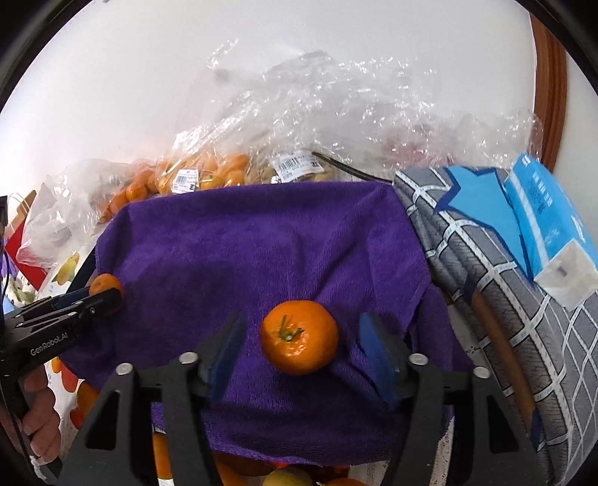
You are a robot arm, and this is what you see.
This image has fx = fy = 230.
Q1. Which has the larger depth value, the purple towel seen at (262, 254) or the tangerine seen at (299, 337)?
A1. purple towel

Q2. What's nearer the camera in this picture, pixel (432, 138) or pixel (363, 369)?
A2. pixel (363, 369)

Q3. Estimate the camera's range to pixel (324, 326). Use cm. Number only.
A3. 11.0

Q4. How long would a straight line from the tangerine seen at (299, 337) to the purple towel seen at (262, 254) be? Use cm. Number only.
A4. 10.4

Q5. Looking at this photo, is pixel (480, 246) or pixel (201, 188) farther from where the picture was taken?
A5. pixel (201, 188)

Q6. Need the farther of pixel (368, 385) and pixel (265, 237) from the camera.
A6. pixel (265, 237)

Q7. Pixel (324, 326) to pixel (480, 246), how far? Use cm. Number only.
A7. 11.3

